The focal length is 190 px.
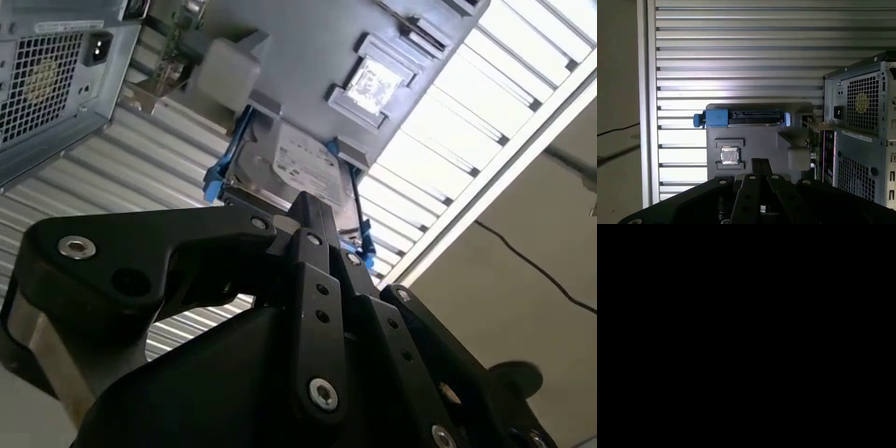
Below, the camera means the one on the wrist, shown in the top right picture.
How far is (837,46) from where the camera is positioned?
37.3cm

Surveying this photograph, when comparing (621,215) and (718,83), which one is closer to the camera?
(718,83)

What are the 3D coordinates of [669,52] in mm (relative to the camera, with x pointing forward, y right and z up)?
(370, -156, 126)

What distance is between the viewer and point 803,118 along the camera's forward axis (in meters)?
0.338

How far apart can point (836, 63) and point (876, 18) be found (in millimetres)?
121

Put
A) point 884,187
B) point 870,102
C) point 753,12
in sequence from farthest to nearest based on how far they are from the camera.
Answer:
point 753,12 > point 870,102 > point 884,187

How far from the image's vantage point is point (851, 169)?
282mm

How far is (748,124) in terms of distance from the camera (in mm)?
223

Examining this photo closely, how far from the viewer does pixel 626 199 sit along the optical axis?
1224 millimetres

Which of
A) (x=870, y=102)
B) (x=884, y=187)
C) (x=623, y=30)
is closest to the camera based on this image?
(x=884, y=187)

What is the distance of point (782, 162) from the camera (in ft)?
1.229

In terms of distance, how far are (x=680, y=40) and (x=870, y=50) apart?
388mm

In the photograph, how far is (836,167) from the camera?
0.322 metres

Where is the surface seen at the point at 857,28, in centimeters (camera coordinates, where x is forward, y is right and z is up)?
(37.1, 22.4, 17.5)

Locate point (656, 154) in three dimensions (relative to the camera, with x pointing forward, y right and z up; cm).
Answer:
(37.8, -18.7, -8.3)

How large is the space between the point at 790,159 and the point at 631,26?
1379 millimetres

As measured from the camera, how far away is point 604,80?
118.2 centimetres

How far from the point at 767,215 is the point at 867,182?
218 millimetres

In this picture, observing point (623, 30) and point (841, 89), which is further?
point (623, 30)

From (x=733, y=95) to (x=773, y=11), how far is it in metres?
0.188

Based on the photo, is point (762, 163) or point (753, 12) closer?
point (762, 163)

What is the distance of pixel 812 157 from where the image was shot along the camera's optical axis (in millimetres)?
311

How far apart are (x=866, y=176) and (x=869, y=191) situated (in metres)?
0.019
